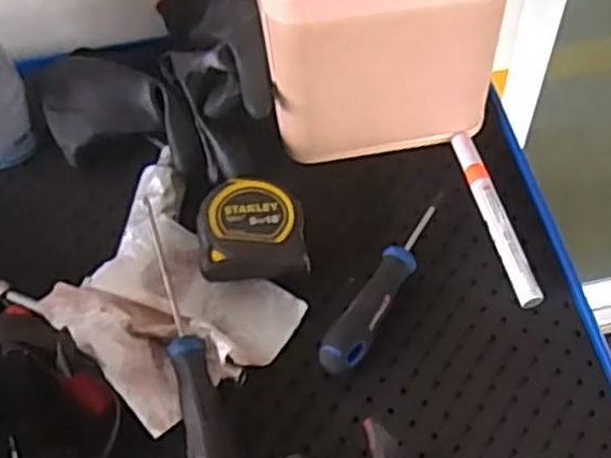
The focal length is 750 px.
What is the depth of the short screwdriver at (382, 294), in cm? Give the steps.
Edge pixels: (440, 196), (324, 370)
Actual span across the line of sight ~ 14.0 cm
Span in the image = sqrt((440 - 324)**2 + (370 - 196)**2) = 209 px
Depth = focal length * actual span / span in the image = 750 * 14.0 / 209 = 50.2 cm
